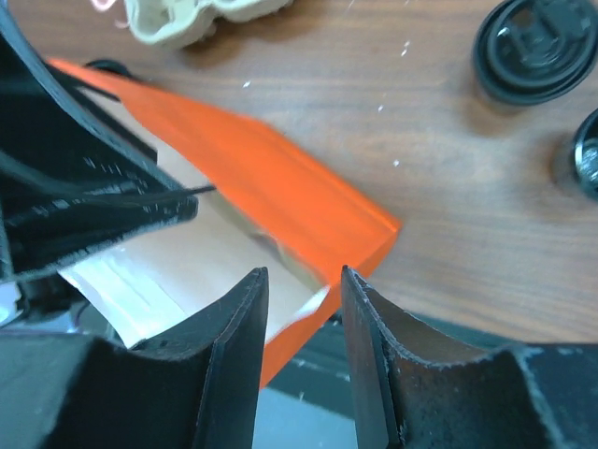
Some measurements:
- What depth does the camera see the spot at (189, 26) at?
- 41.3 cm
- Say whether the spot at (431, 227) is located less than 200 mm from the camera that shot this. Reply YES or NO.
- NO
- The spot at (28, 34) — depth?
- 58.0 cm
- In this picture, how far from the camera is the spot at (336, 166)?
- 43.8 cm
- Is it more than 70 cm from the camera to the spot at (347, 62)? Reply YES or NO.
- NO
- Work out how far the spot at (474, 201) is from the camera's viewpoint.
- 39.4 cm
